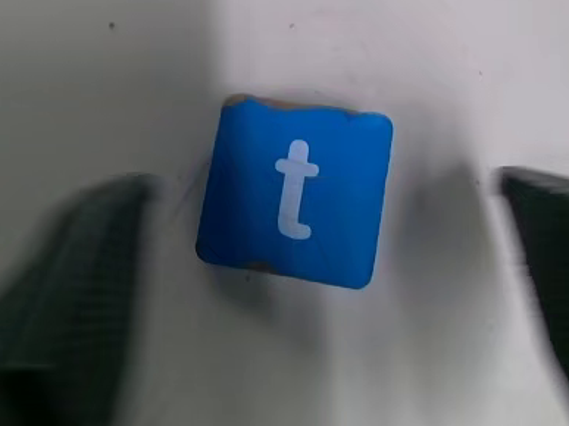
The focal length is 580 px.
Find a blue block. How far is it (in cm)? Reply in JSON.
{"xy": [294, 190], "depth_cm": 10.1}
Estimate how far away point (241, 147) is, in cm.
10.4
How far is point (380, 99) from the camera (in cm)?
11.9
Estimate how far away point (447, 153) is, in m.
0.12
